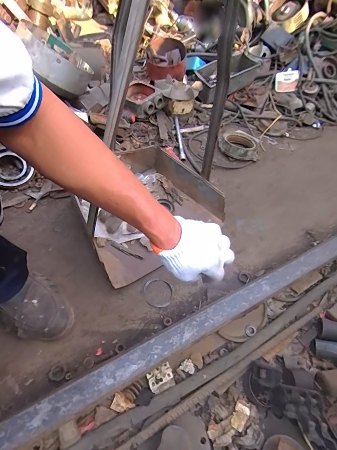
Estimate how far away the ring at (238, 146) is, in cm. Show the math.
Edge pixels: (218, 145), (259, 145)
Real size ≈ 15.8 cm
Apparent size = 259 − 218 = 41 px
Focal length ≈ 240 px
Distance from the camera = focal length × real size ÷ apparent size = 240 × 15.8 ÷ 41 = 92.5 cm
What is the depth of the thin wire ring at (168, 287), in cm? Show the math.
Edge pixels: (142, 293), (172, 293)
Real size ≈ 6.9 cm
Apparent size = 172 − 142 = 30 px
Distance from the camera = focal length × real size ÷ apparent size = 240 × 6.9 ÷ 30 = 55.2 cm
